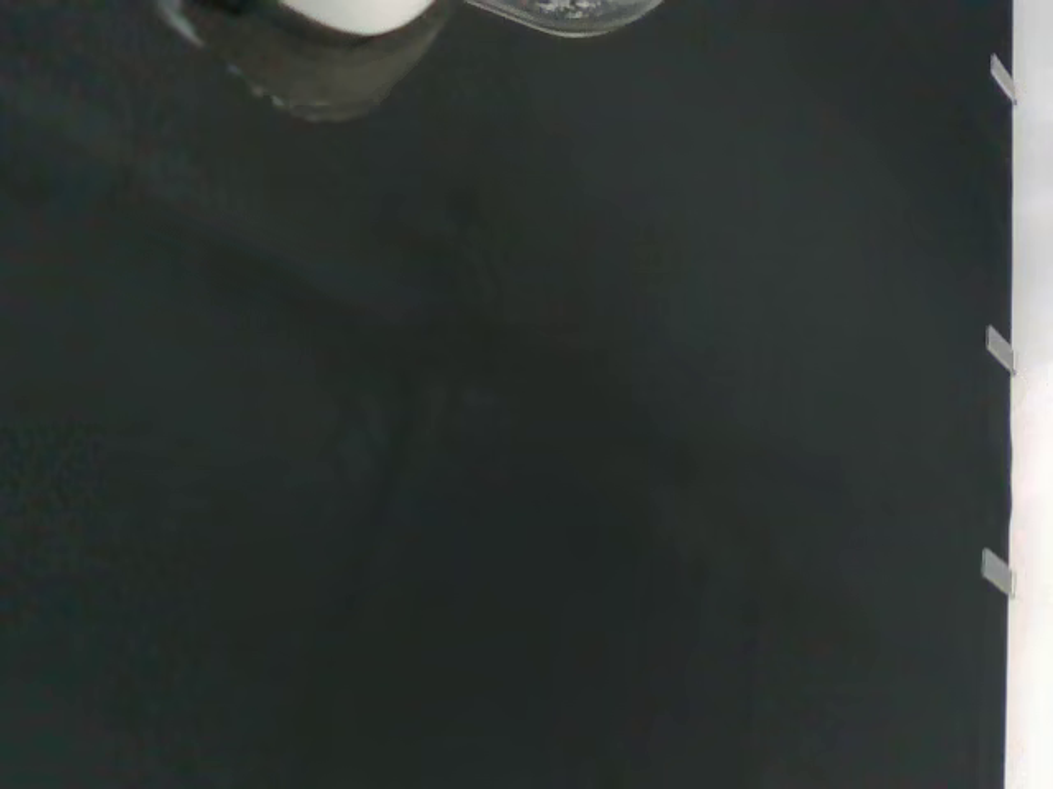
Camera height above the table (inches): 11.7
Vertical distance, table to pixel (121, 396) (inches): 0.0
